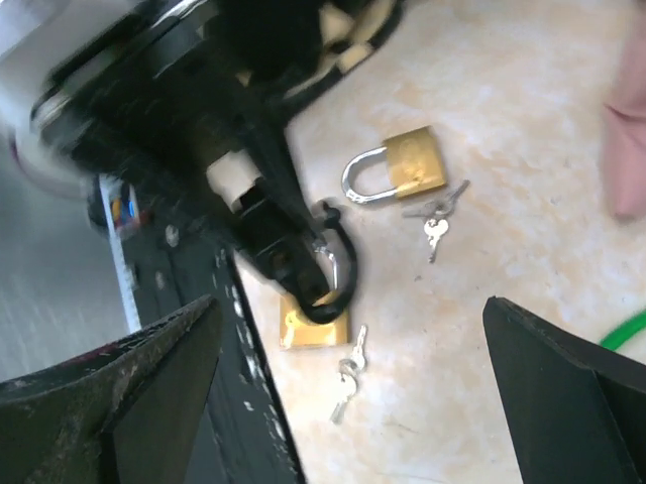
Question: How much approach distance remains between the fingertips and the small padlock @ x=304, y=333? Round it.
Answer: 0.12 m

Question: can u tell if the brass padlock @ x=411, y=148 is left or right of gripper
Answer: right

Question: Is the key @ x=348, y=387 positioned less than 0.67 m from the arm's fingertips?
Answer: yes

Question: How should I move, left or right, to get my gripper in line with the small padlock @ x=304, y=333?
Answer: left

Question: Is the brass padlock @ x=411, y=148 still farther away than 0.2 m along the line the tool tip is pointing?
Answer: yes

